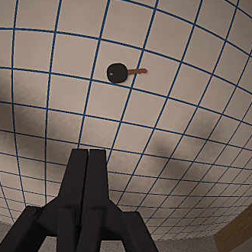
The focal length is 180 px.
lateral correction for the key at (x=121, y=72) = Right.
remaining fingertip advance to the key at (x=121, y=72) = 139 mm.
